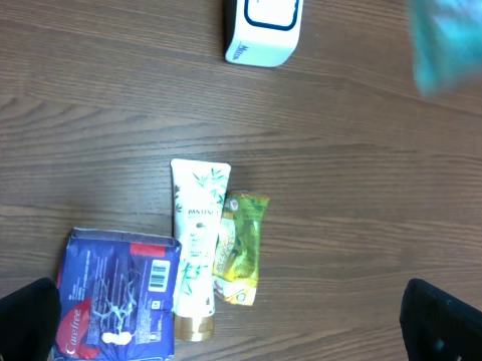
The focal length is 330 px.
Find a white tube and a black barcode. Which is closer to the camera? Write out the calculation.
White tube: pixel (200, 176), depth ≈ 41.2 cm
Black barcode: pixel (160, 269), depth ≈ 35.0 cm
Compare the depths: 35.0 < 41.2
Closer: black barcode
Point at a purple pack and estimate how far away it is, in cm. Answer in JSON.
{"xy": [117, 272], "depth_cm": 33.6}
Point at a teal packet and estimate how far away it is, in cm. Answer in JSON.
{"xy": [477, 36], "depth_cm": 61.3}
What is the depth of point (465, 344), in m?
0.063
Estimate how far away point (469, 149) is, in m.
0.585
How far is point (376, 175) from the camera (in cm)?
51.7
